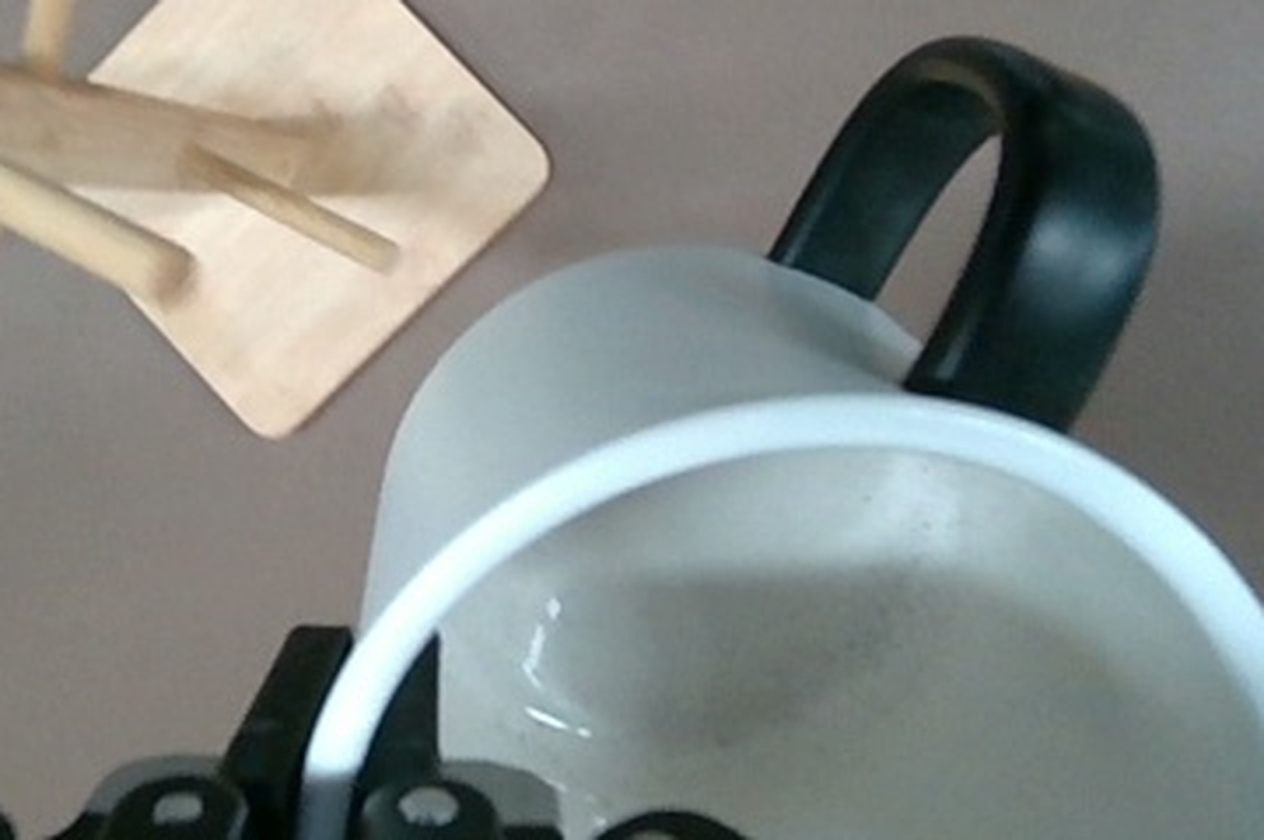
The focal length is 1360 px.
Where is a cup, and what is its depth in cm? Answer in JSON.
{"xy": [768, 565], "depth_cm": 19.6}
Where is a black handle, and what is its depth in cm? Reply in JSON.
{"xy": [1027, 330], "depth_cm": 11.3}
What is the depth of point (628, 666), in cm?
20.3
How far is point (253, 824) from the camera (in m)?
0.120
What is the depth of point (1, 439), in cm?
57.2
